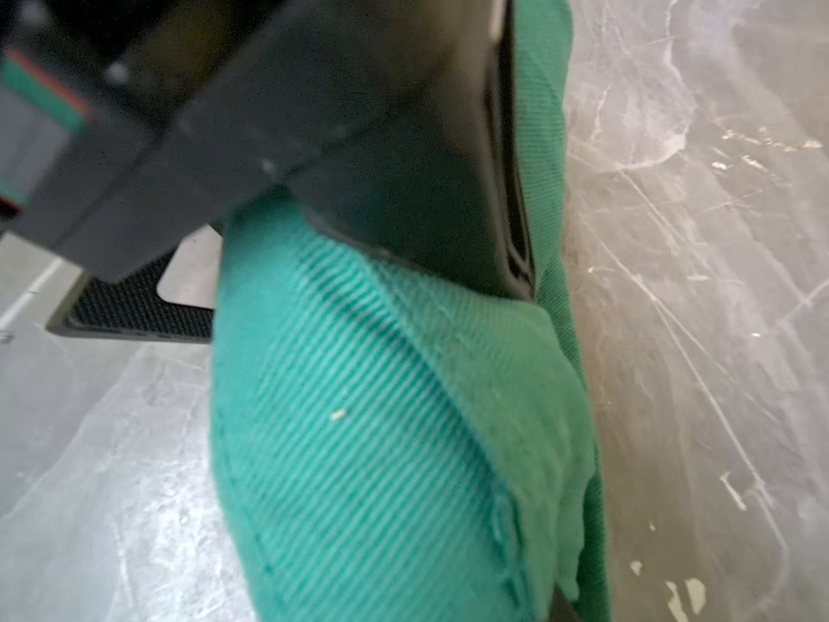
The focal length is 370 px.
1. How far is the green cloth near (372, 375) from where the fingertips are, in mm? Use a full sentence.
The gap between the jaw tips and the green cloth is about 61 mm.
